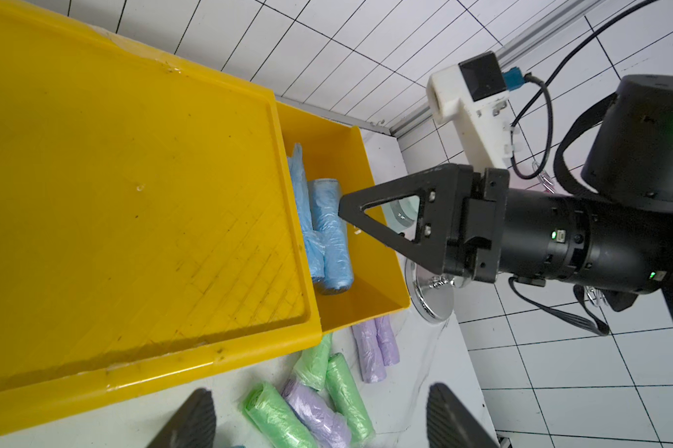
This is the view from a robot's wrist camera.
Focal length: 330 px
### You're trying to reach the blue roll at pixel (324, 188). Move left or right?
right

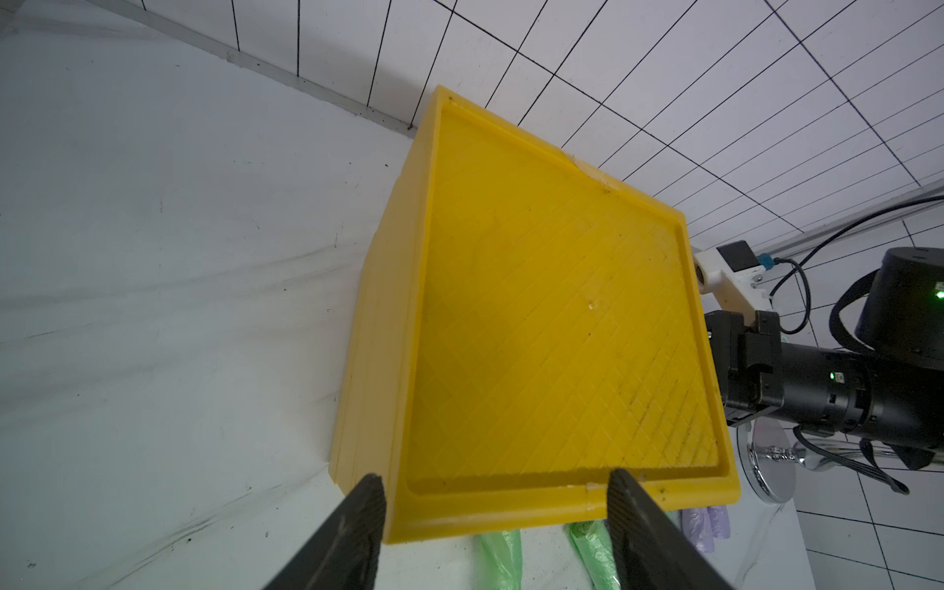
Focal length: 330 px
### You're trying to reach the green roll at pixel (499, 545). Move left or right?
right

